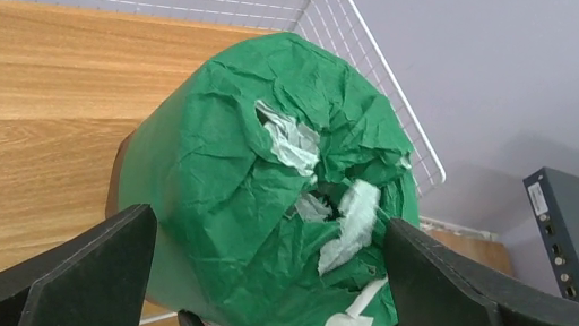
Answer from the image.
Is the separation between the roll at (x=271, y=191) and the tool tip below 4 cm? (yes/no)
Yes
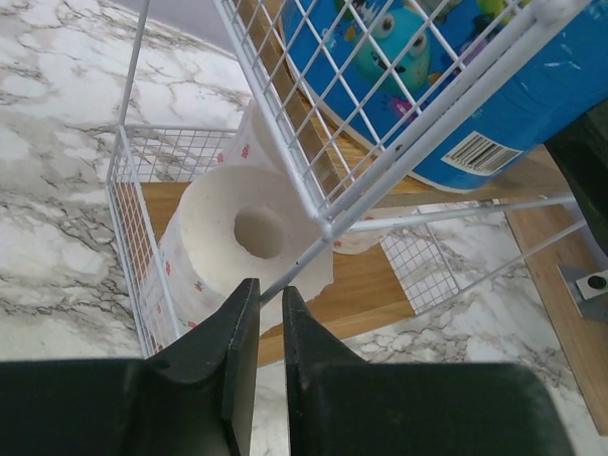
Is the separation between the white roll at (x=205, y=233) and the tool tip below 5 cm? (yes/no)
No
